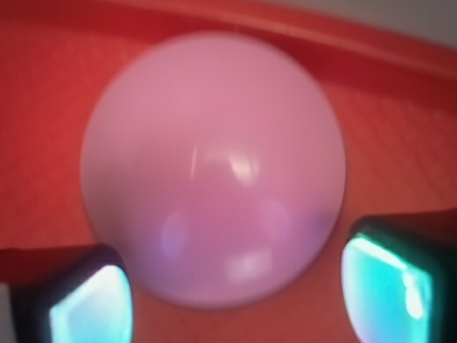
- depth from camera for the pink button at (210, 163)
Roughly is fine. Say it as you would aloud.
- seven centimetres
- How broad is the pink button at (210, 163)? Roughly is fine. Say it as you would aloud.
- seven centimetres
